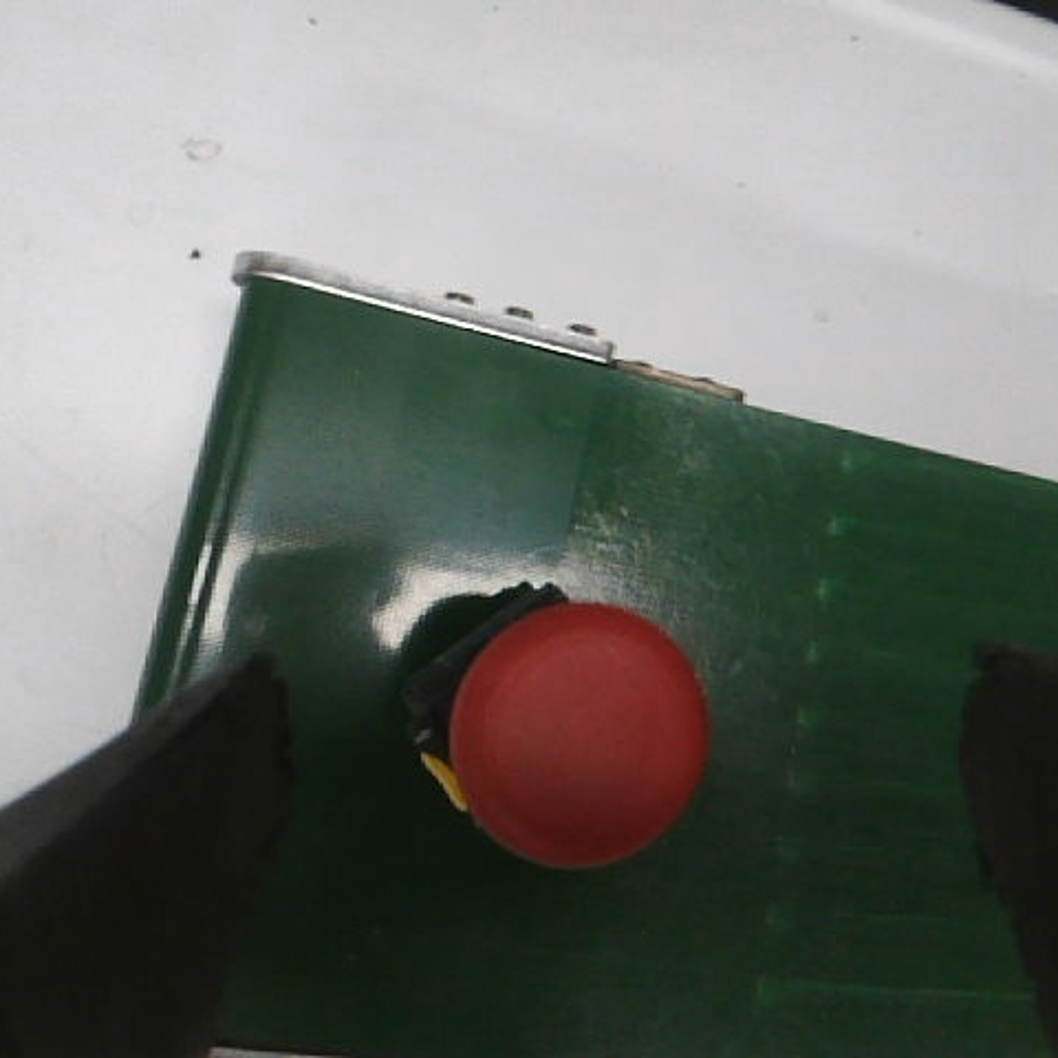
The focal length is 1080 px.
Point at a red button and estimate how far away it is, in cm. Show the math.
Pixel: (583, 706)
Edges: (578, 605), (578, 865)
Apparent size = 865 − 605 = 260 px
Real size ≈ 3.9 cm
Depth = focal length × real size / apparent size = 1080 × 3.9 / 260 = 16.2 cm
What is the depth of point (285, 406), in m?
0.22
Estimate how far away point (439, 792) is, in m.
0.22
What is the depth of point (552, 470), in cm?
23.6
